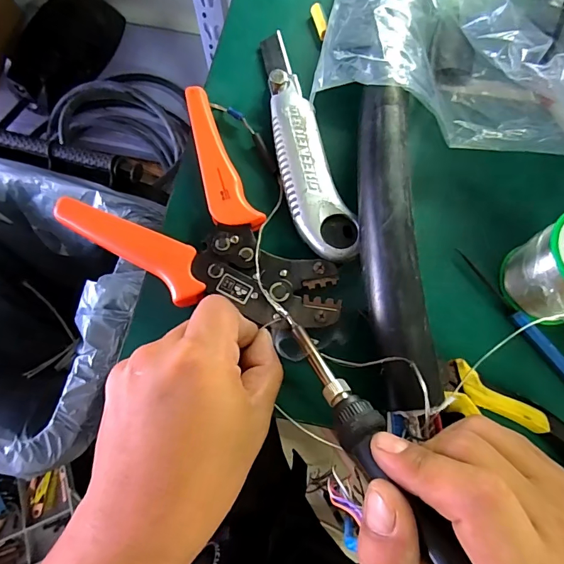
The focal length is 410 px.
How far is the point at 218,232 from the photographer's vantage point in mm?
267

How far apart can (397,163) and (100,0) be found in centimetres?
126.9

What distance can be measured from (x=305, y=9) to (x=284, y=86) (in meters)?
0.086

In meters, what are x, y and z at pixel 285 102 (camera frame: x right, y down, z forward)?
(0.003, -0.125, 0.289)

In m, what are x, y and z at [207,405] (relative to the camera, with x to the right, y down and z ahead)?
(-0.031, 0.051, 0.173)

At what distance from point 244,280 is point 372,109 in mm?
133

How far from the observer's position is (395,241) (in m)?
0.228

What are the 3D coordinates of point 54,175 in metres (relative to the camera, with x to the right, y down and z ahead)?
(-0.340, -0.159, 0.623)

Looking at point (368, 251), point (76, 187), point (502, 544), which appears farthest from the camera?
point (76, 187)

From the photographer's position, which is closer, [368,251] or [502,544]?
[502,544]

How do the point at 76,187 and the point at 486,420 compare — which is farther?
the point at 76,187

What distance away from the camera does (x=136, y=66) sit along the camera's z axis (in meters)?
1.214

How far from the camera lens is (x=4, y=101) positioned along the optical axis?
116.8cm

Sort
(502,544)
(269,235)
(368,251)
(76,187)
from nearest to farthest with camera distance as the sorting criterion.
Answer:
1. (502,544)
2. (368,251)
3. (269,235)
4. (76,187)

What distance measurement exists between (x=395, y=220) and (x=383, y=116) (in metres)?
0.071

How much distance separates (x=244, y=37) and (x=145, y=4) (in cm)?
110.5

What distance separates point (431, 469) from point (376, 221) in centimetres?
13.2

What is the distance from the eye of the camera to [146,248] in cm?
25.5

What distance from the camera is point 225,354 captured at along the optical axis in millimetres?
183

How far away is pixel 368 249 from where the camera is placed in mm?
239

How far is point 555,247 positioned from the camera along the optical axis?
0.215 m

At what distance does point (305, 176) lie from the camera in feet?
0.875

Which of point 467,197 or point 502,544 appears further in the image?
point 467,197
